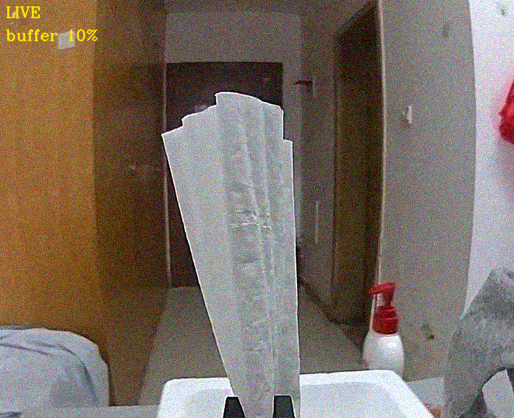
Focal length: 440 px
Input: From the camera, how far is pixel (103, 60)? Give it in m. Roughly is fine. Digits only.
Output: 1.4
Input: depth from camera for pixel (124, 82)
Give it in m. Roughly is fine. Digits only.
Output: 1.9
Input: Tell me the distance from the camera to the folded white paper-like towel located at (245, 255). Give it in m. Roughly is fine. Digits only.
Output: 0.1
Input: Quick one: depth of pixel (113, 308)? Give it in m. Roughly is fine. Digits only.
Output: 1.6
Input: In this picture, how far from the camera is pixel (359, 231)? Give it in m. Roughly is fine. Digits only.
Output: 2.9
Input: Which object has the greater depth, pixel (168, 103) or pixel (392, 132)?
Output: pixel (168, 103)
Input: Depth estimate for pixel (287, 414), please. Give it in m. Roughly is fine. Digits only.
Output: 0.1
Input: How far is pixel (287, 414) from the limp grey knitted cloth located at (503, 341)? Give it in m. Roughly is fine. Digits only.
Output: 0.1
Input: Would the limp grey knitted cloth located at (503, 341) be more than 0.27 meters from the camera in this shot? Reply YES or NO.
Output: NO.
